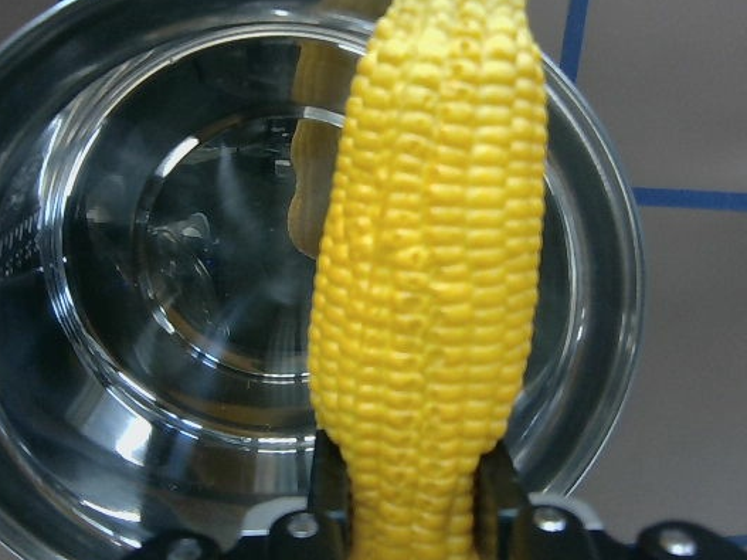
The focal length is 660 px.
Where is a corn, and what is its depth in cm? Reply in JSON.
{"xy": [427, 277], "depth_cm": 13.0}
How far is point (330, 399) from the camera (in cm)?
14.0
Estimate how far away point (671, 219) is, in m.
0.356
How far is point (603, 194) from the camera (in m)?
0.214
